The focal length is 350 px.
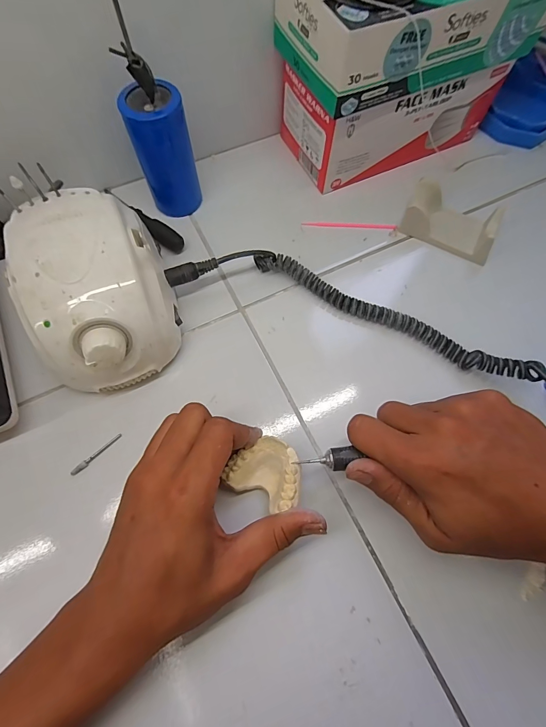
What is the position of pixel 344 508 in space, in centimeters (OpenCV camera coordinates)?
(5.4, 11.0, 26.6)

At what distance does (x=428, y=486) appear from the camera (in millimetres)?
208

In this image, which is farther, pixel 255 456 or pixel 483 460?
pixel 255 456

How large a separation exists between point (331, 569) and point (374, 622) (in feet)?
0.137

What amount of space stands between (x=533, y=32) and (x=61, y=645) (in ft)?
1.839

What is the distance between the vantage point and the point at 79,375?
26.3 cm

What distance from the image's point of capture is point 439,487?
0.206 meters

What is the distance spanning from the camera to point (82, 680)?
181 millimetres

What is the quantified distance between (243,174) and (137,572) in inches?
15.54

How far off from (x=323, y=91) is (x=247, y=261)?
14.9cm

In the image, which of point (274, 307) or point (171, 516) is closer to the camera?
point (171, 516)

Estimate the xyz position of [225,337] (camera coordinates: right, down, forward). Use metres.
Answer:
(-0.043, -0.023, 0.315)

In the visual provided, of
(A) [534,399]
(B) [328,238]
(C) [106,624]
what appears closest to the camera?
(C) [106,624]

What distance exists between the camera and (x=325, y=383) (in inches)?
11.96

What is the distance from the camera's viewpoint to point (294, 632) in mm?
234

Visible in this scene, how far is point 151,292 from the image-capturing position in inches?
10.43

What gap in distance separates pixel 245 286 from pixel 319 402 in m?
0.132

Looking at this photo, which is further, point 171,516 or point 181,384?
point 181,384

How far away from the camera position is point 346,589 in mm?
245

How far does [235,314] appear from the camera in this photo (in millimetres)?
324

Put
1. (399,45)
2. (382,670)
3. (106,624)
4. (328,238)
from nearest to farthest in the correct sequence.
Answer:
1. (106,624)
2. (382,670)
3. (399,45)
4. (328,238)

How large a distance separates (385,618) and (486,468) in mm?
129

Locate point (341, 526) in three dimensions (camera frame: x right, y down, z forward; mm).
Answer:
(51, 122, 261)
